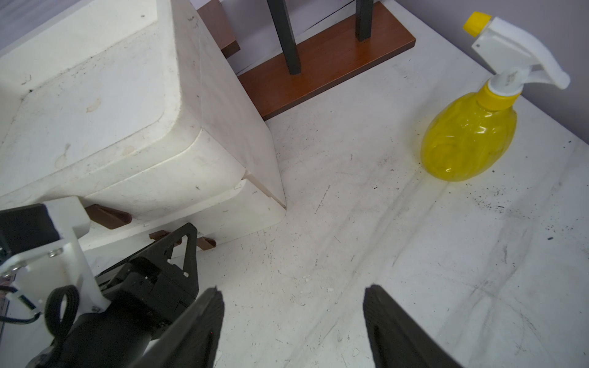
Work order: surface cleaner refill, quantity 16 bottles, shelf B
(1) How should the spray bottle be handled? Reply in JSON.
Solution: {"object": "spray bottle", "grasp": "around the body or neck", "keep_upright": true, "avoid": "squeezing the trigger"}
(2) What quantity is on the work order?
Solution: 16 bottles
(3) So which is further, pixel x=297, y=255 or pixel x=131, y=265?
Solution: pixel x=297, y=255
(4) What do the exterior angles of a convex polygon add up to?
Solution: Taking one at each vertex, they add up to 360 degrees.
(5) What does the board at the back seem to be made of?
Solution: Reddish-brown wood
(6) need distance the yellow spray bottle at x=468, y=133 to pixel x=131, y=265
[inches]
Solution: 14.6
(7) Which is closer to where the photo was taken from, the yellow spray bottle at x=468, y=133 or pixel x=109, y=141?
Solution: pixel x=109, y=141
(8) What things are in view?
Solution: There is a spray bottle, a large white tub-like object, a reddish-brown wooden board with dark uprights, black gripper fingers and part of another robotic device on a pale, marked surface.
